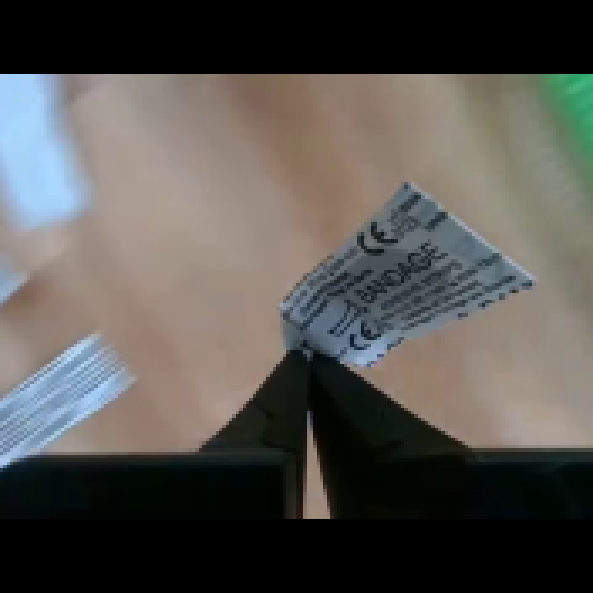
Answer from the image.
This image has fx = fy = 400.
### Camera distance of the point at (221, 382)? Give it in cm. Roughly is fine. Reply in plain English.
The depth is 17cm.

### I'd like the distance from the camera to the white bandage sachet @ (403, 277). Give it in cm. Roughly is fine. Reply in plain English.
Depth: 8cm.

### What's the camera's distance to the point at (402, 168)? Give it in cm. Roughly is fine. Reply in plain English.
18cm, roughly.

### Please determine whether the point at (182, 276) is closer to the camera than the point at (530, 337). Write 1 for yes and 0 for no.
1

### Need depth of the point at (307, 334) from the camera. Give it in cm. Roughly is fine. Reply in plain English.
Roughly 10cm from the viewpoint.

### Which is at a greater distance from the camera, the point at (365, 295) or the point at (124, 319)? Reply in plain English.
The point at (124, 319) lies farther out.

